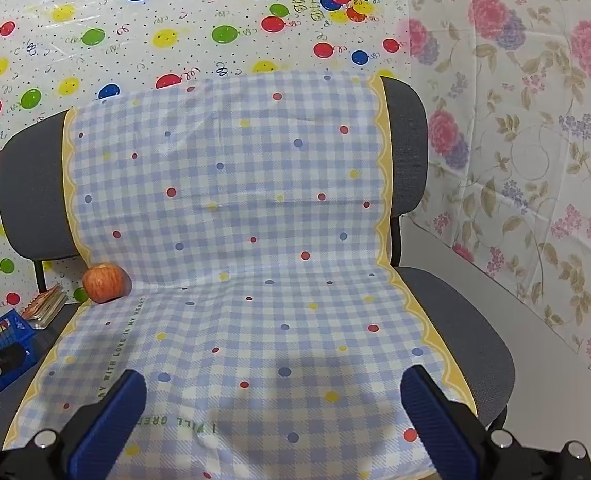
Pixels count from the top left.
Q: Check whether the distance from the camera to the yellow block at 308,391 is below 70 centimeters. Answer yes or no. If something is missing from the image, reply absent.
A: absent
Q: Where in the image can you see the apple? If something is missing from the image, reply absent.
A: 105,283
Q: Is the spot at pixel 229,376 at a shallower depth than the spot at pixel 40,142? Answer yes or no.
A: Yes
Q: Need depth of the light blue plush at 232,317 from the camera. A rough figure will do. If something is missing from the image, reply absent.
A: absent
